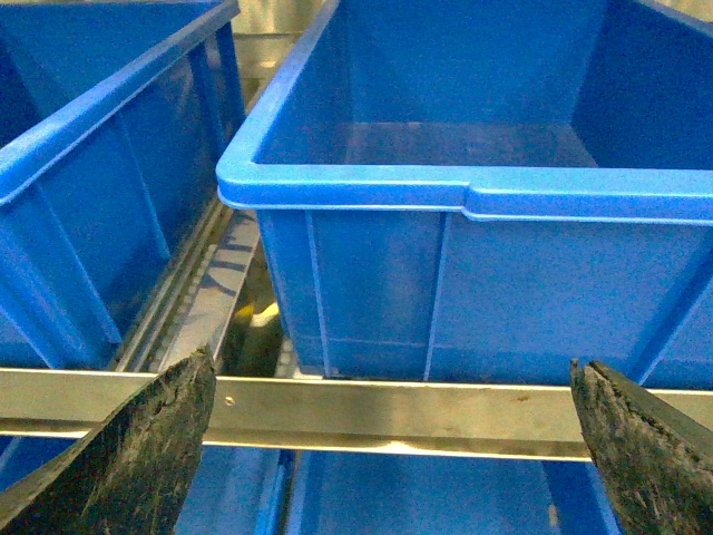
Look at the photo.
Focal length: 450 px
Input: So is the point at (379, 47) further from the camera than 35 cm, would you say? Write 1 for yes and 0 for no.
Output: 1
